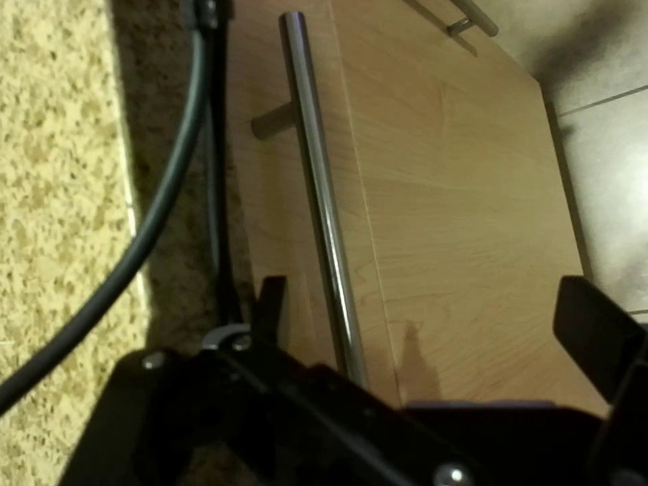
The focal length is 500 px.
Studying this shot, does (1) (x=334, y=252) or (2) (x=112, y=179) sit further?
(1) (x=334, y=252)

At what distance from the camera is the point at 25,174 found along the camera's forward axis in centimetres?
16.5

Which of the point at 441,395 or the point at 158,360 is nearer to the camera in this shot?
the point at 158,360

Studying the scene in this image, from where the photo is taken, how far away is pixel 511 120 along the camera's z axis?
0.581 m

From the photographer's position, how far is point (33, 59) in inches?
6.32

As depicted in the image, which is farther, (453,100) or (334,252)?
(453,100)

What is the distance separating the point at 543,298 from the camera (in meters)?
0.520

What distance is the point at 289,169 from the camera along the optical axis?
0.233m

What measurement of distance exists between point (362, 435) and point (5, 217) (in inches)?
6.14

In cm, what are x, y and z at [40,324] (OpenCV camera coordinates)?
(-9.0, 2.6, 16.0)

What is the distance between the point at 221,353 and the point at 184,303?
0.027 meters

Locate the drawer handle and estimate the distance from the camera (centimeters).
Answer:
[320, 169], 20.0 centimeters

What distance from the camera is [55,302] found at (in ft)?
0.503

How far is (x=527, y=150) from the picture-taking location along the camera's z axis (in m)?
0.616

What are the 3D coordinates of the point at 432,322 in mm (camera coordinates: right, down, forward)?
(69, 51, 312)

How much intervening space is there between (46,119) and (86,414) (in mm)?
90

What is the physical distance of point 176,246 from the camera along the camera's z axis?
0.135 metres

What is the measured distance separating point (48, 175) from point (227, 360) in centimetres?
9.1
